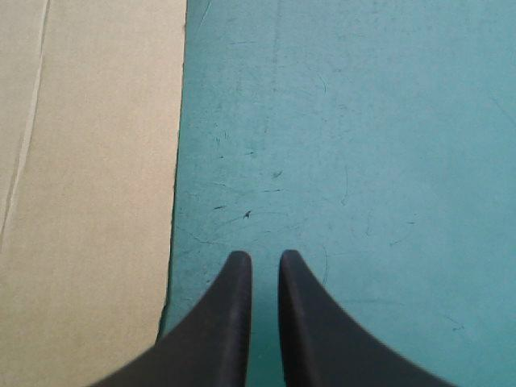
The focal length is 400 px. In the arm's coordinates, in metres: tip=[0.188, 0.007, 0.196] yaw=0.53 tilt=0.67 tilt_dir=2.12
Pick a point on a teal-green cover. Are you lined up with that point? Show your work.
Teal-green cover: pixel (348, 135)
Going straight down, the gripper lands at: (259, 290)
Gap right in the image ~ 0.058 m
Gap up in the image ~ 0.101 m
Image right, in the arm's axes = (cos(yaw), sin(yaw)) = (cos(0.53), sin(0.53)) = (0.863, 0.506)
Image up, in the arm's axes = (-sin(yaw), cos(yaw)) = (-0.506, 0.863)
Move = gap right * image right + gap up * image up = 0.058 * (0.863, 0.506) + 0.101 * (-0.506, 0.863) = (-0.001, 0.117) m
Target = tip + move = (0.188, 0.007) + (-0.001, 0.117) = (0.187, 0.124) m
Length of the move = sqrt((-0.001)**2 + 0.117**2) = 0.117 m
Lined up (within 0.02 m)? 0.117 >= 0.02, so no
